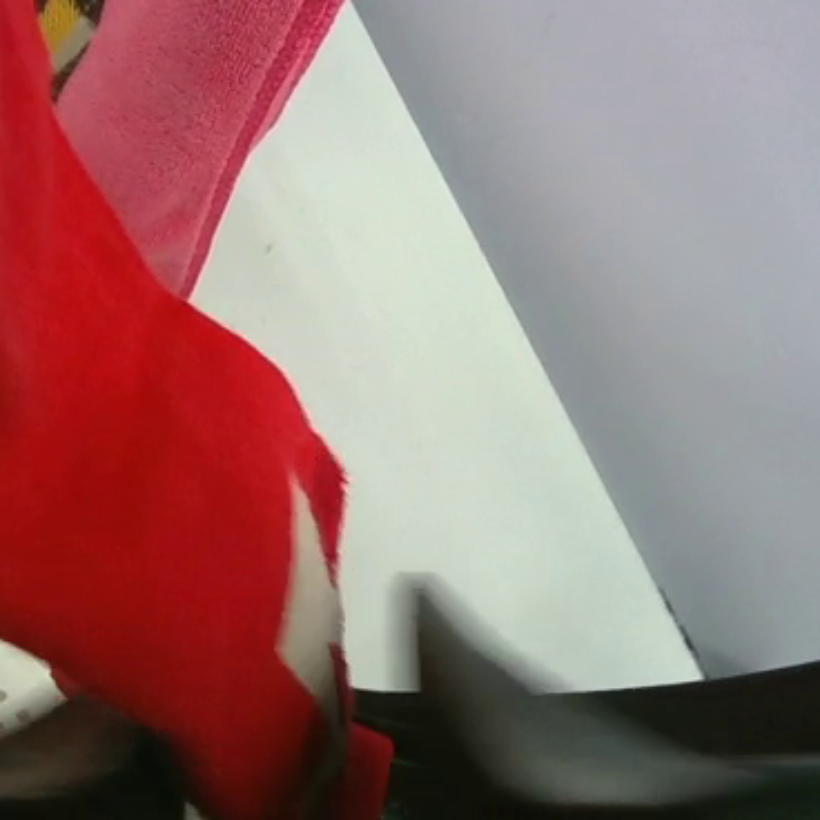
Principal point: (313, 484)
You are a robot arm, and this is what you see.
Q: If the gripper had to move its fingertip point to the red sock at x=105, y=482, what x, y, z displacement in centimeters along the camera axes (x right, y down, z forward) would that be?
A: (-1.9, -1.9, -6.4)
